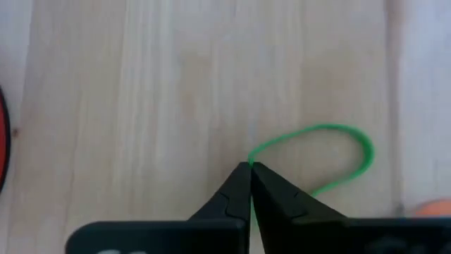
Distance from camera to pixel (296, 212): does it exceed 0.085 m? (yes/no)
no
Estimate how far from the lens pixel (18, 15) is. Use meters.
0.117 m
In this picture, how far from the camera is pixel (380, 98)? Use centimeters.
12.0 cm
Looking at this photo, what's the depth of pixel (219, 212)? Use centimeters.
6.1 cm
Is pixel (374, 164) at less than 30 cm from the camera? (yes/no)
yes
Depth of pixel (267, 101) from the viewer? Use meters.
0.118 m
